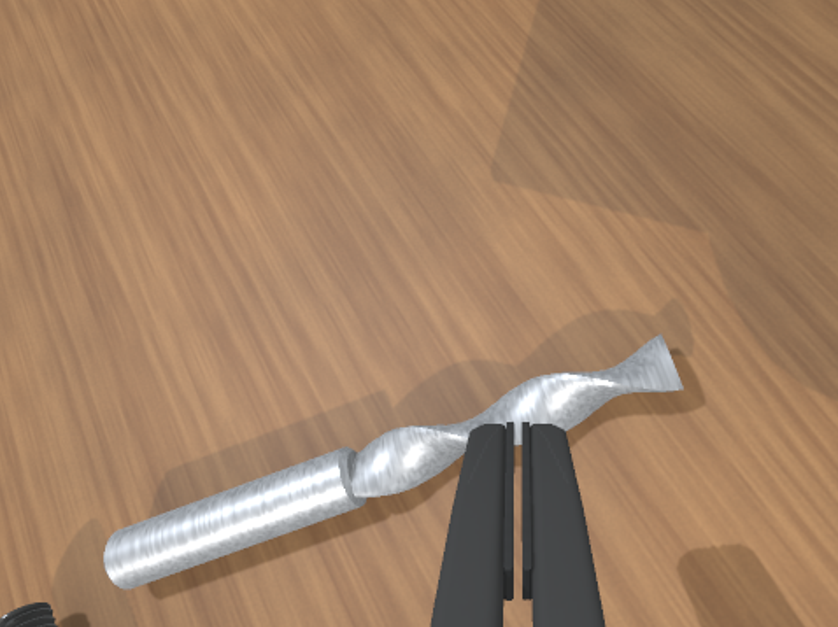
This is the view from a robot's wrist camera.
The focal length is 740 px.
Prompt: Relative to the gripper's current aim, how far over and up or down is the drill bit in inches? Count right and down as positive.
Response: [-1.3, 1.5]

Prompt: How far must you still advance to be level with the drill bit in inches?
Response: 1.3

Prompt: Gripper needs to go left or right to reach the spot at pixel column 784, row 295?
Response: right

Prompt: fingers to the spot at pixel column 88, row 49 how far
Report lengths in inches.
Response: 8.7

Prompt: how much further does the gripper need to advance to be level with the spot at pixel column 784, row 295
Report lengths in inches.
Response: 2.0

